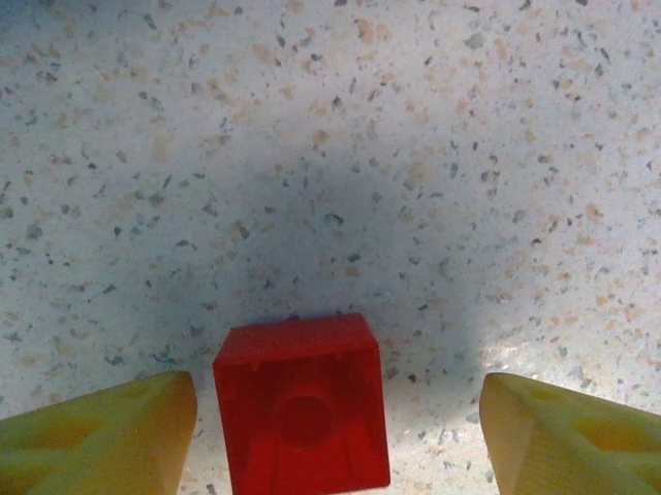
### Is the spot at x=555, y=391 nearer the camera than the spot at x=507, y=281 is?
Yes

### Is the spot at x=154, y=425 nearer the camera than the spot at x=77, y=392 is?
Yes

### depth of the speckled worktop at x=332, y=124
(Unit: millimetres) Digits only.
93

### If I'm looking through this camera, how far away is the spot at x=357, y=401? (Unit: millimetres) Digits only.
80

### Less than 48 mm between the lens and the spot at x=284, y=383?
No

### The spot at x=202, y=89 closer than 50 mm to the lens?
No

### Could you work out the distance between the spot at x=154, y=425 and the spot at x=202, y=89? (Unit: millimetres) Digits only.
71

